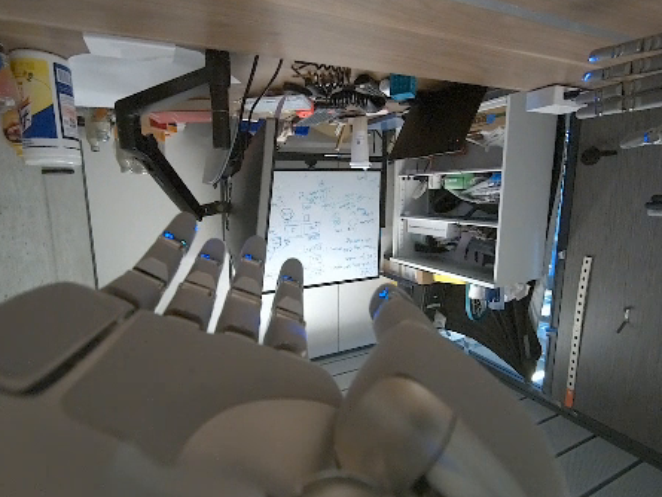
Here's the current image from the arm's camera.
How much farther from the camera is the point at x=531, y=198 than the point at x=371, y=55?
Approximately 1.4 metres.
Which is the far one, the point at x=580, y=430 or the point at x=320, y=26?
The point at x=580, y=430.
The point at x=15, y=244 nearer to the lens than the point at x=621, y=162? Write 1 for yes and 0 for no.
1
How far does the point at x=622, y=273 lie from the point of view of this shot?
Approximately 1.9 metres.
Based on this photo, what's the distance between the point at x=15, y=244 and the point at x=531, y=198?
Approximately 2.4 metres.
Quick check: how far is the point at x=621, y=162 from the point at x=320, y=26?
Approximately 2.0 metres.
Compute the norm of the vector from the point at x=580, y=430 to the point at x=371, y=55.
Approximately 2.4 metres.
